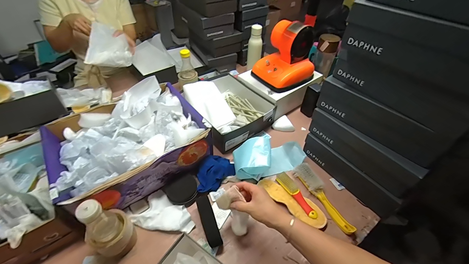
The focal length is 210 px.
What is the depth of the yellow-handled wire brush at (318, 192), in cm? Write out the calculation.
Edge pixels: (297, 166), (354, 232)
True size parallel to the image plane ~ 25.4 cm
Apparent size = sqrt((354 - 297)**2 + (232 - 166)**2) = 87 px
Depth = focal length * true size / apparent size = 210 * 25.4 / 87 = 61.3 cm
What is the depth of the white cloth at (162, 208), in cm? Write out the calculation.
Edge pixels: (129, 215), (190, 215)
True size parallel to the image plane ~ 16.8 cm
Apparent size = 190 - 129 = 61 px
Depth = focal length * true size / apparent size = 210 * 16.8 / 61 = 57.8 cm
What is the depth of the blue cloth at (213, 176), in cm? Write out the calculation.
Edge pixels: (196, 174), (235, 174)
True size parallel to the image plane ~ 12.0 cm
Apparent size = 235 - 196 = 39 px
Depth = focal length * true size / apparent size = 210 * 12.0 / 39 = 64.6 cm
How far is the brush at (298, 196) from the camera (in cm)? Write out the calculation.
Edge pixels: (278, 173), (317, 217)
True size parallel to the image plane ~ 17.2 cm
Apparent size = sqrt((317 - 278)**2 + (217 - 173)**2) = 59 px
Depth = focal length * true size / apparent size = 210 * 17.2 / 59 = 61.2 cm
